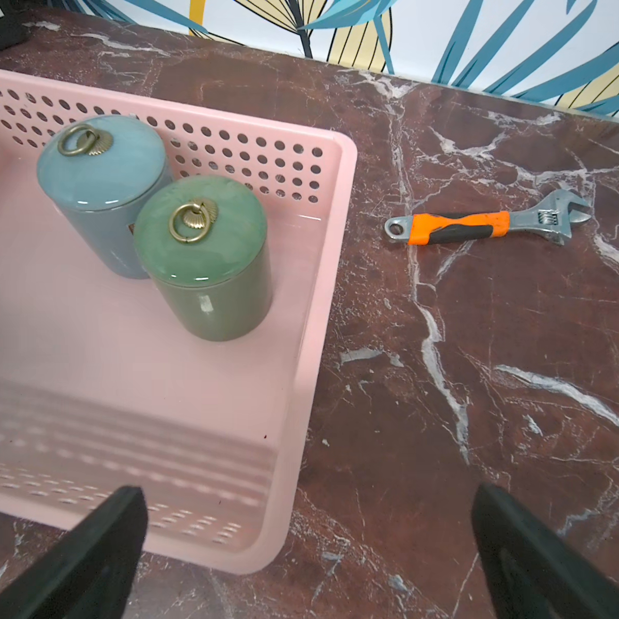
Query: If the blue canister at column 101, row 176 and the green canister at column 201, row 241 swapped places, which one would move leftward in the picture, the blue canister at column 101, row 176 or the green canister at column 201, row 241?
Result: the green canister
Query: If the robot pushed the green canister at column 201, row 241 sideways toward the blue canister at column 101, row 176, would it push to the right or left, as seen by the camera?
Result: left
